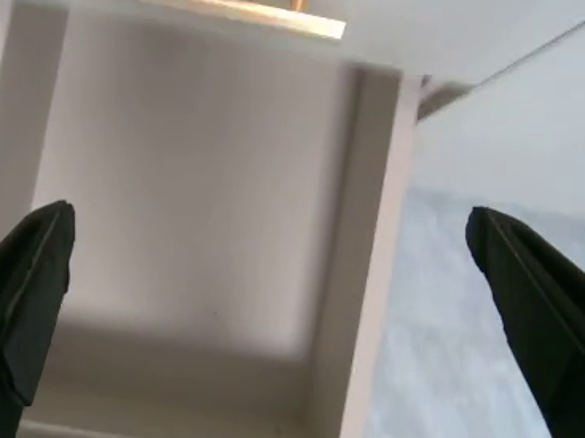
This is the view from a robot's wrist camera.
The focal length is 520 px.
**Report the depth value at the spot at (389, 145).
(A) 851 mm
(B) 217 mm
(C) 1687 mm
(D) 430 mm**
D

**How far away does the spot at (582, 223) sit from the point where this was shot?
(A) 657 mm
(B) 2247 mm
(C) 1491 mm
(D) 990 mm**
D

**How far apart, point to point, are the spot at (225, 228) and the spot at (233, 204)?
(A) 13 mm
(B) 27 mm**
B

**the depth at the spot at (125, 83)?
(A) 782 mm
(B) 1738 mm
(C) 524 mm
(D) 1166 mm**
C

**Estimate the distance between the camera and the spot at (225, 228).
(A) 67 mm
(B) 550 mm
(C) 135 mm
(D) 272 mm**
B

